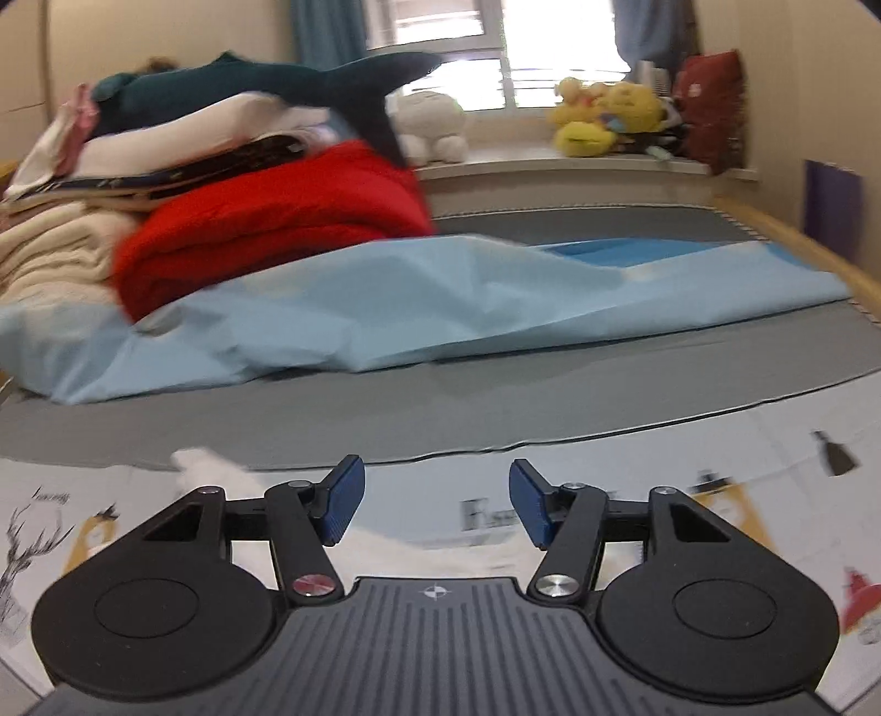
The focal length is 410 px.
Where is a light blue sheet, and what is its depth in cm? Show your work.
Position in the image: (386, 309)
Edge pixels: (412, 239), (428, 361)
Span in the image = sqrt((428 - 412)^2 + (361 - 239)^2) = 123 px
Actual span: about 15.9 cm
Distance = focal length * actual span / span in the image = 410 * 15.9 / 123 = 53.0 cm
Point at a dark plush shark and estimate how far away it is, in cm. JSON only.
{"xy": [309, 88], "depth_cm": 60.4}
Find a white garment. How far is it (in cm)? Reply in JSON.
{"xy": [210, 468], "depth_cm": 38.9}
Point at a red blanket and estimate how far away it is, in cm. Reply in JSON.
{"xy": [265, 232], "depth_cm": 52.6}
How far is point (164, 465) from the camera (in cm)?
40.0
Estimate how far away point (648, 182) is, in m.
0.95
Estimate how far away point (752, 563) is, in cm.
5.1
